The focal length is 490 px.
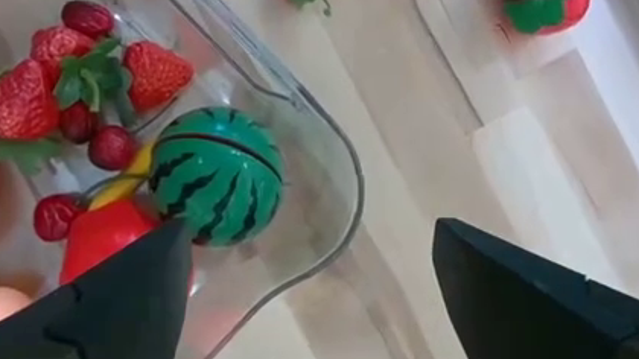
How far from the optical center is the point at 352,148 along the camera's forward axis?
0.899 ft

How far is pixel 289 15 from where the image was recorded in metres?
0.266

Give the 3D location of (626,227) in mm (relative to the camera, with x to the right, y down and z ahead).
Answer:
(179, 28, 307)

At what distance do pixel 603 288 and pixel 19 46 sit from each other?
267 millimetres

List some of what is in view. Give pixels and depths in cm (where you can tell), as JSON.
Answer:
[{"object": "clear tub", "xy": [318, 143]}, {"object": "striped green melon", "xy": [218, 175], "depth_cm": 20.0}]

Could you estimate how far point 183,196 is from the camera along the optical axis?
0.201m

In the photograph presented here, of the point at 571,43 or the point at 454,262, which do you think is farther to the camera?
the point at 571,43

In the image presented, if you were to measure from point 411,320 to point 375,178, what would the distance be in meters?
0.081

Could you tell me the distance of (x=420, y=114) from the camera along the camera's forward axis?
0.924ft

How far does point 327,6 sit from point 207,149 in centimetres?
11.9

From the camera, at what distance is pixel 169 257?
8.5 centimetres

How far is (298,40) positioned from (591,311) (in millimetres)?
223

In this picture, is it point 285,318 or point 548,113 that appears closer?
point 285,318

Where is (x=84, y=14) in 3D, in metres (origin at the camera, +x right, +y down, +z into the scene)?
(-0.112, -0.079, 0.225)

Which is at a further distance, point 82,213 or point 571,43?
point 571,43

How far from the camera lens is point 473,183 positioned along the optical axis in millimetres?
288

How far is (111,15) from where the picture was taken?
0.760ft

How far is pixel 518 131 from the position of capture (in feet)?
0.961
